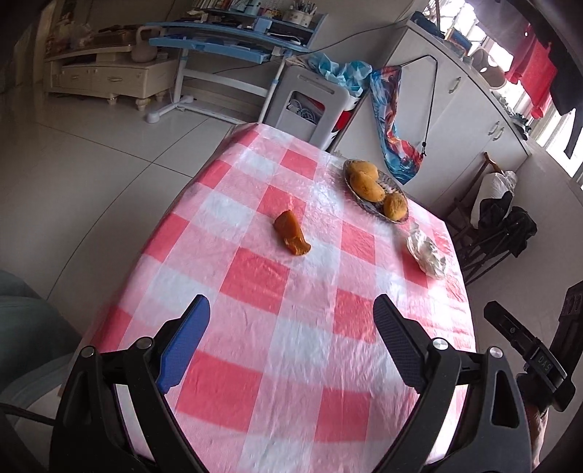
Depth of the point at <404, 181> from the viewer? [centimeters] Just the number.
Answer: 116.7
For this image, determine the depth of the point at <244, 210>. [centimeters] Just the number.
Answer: 24.7
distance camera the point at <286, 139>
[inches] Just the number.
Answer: 14.9
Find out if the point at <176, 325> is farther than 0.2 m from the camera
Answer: No
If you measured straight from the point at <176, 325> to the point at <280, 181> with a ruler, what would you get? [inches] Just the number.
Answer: 10.0
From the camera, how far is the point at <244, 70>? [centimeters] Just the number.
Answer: 105.3
